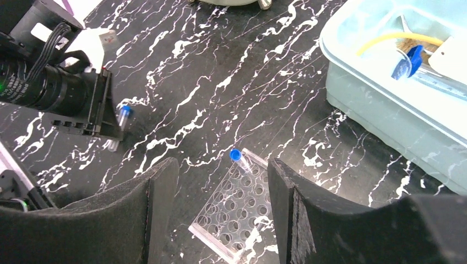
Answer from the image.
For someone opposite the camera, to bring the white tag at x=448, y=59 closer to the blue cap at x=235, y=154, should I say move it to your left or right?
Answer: Right.
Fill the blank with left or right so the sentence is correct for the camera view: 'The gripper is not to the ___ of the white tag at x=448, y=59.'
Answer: Right.
